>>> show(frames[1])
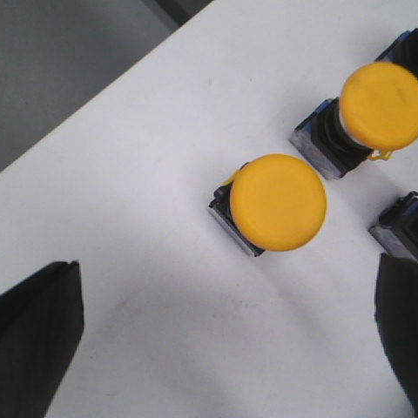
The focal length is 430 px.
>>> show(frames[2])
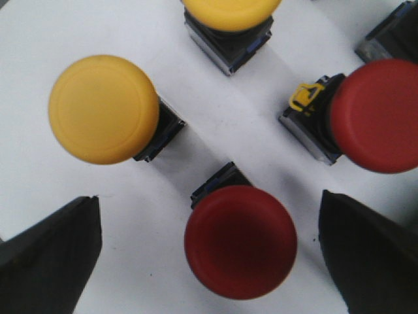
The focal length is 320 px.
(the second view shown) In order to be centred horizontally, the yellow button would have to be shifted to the right.
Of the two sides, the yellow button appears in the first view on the right.
